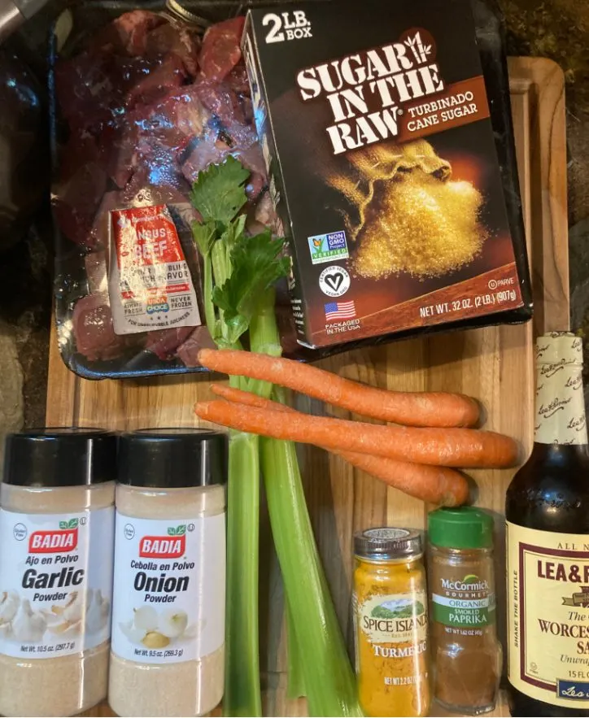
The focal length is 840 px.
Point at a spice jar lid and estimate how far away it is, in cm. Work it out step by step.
Position in the image: (172, 458)
Edges: (119, 459), (227, 456)
Apparent size = sqrt((227 - 119)**2 + (459 - 456)**2) = 108 px
Actual size ~ 6.1 cm
Distance = focal length * actual size / apparent size = 840 * 6.1 / 108 = 47.4 cm
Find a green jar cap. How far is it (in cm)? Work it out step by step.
Position in the image: (460, 528)
Edges: (427, 525), (492, 530)
Apparent size = sqrt((492 - 427)**2 + (530 - 525)**2) = 65 px
Actual size ~ 3.8 cm
Distance = focal length * actual size / apparent size = 840 * 3.8 / 65 = 49.1 cm
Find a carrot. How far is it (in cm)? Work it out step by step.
Position in the image: (368, 437)
Edges: (194, 411), (517, 457)
Apparent size = sqrt((517 - 194)**2 + (457 - 411)**2) = 326 px
Actual size ~ 19.7 cm
Distance = focal length * actual size / apparent size = 840 * 19.7 / 326 = 50.8 cm
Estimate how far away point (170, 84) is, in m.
0.523
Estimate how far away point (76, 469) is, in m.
0.471
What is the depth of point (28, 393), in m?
0.549
